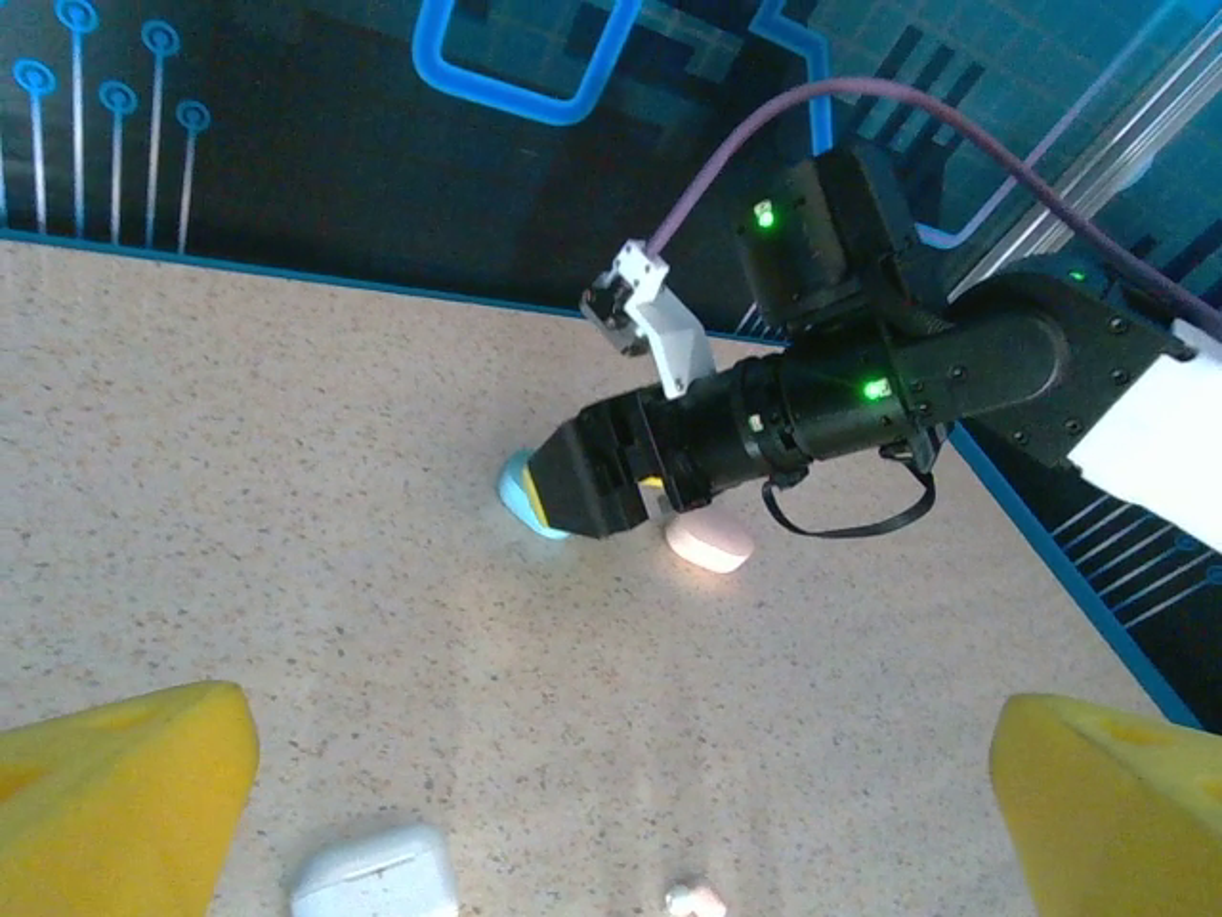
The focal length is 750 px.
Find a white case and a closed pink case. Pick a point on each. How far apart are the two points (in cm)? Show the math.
White case: pixel (373, 879), depth ~ 27.6 cm
Closed pink case: pixel (709, 545), depth ~ 48.4 cm
Offset in the image plane ~ 18.3 cm
Depth offset = 48.4 - 27.6 = 20.8 cm
Distance = sqrt(offset in the image plane**2 + depth offset**2) = sqrt(18.3**2 + 20.8**2) = 27.7 cm
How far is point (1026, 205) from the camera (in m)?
0.77
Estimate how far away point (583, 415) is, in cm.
36.2
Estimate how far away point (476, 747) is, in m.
0.35
